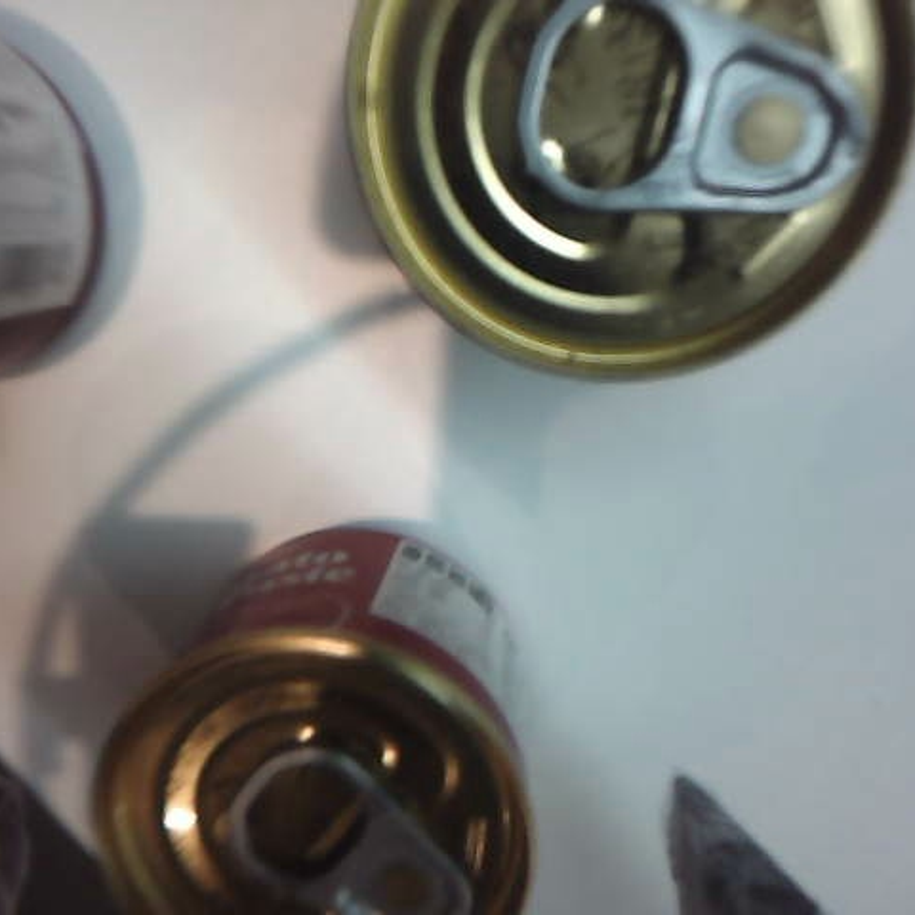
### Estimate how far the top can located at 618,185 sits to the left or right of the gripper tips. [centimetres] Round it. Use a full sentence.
The lateral shift required before the jaws line up with the top can located at 618,185 is 3 centimetres to the right.

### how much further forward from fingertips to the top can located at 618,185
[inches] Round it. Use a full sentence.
Looking down the gripper's axis, the fingertips are behind the top can located at 618,185 by 1 inch.

